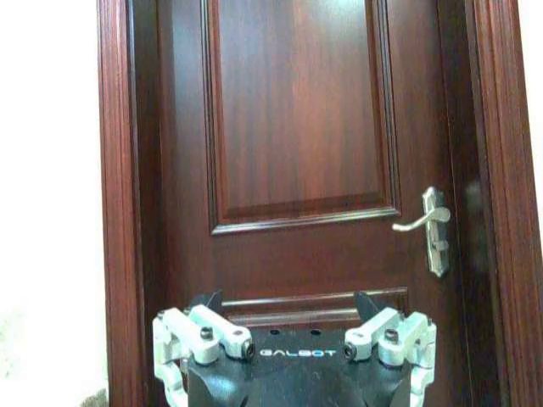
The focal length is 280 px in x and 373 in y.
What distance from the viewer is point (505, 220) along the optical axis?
47.8cm

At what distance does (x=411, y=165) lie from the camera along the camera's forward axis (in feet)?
1.96

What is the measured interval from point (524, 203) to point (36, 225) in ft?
3.16

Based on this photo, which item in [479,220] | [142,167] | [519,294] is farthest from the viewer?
[142,167]

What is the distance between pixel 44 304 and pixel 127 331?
20.9 centimetres

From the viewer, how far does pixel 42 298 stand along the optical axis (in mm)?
587

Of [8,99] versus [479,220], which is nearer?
[479,220]

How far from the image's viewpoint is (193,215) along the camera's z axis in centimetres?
64.4

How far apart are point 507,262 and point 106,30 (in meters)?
0.84

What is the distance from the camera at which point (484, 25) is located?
1.652 ft

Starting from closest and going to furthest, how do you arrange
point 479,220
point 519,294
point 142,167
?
point 519,294
point 479,220
point 142,167

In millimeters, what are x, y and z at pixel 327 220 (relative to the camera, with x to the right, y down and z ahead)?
(115, 25, 611)

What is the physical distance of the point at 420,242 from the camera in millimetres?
587

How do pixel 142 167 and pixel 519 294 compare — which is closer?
pixel 519 294

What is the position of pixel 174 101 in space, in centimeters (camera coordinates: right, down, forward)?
(-24.4, -19.0, 66.5)

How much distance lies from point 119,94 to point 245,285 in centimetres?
40.4

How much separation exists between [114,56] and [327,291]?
1.918ft

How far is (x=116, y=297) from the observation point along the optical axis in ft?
1.79

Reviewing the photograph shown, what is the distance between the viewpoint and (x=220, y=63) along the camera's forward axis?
26.03 inches

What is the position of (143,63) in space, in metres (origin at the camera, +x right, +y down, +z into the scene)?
(-0.294, -0.240, 0.613)

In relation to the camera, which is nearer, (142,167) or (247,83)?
(142,167)

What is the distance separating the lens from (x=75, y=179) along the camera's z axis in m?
0.59

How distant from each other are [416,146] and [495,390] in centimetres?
37.2
